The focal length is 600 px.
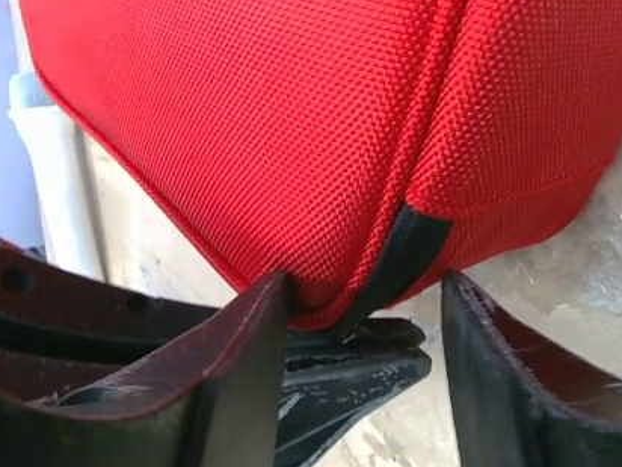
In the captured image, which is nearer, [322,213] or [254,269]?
[322,213]

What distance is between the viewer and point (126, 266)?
507 millimetres

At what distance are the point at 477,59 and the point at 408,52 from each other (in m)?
0.013

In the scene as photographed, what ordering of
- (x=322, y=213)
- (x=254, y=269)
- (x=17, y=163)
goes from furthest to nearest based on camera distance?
1. (x=17, y=163)
2. (x=254, y=269)
3. (x=322, y=213)

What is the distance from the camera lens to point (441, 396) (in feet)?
0.346

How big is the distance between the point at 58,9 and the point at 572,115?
18.8 cm

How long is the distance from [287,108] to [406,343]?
7.7 centimetres

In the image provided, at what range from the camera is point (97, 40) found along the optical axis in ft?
0.656

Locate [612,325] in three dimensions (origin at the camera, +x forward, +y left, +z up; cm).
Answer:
(18.1, -9.6, -2.9)

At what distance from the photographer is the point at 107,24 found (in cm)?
19.0

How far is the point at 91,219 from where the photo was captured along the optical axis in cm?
53.3

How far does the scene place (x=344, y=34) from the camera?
0.113 meters

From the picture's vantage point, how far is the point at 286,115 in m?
0.129

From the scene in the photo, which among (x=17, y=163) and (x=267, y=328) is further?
(x=17, y=163)

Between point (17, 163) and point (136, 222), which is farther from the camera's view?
point (17, 163)

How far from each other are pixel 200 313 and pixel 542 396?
0.397 feet

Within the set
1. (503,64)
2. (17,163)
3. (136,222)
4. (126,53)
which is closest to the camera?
(503,64)

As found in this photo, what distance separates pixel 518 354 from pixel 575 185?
82 mm

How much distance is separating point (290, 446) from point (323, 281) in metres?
0.041

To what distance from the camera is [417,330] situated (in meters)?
0.171

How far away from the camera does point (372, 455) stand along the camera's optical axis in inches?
11.70

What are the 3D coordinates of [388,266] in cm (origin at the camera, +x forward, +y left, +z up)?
(12.9, -1.7, -0.7)

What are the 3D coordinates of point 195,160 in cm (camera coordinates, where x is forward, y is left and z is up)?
(16.4, 3.1, 2.0)
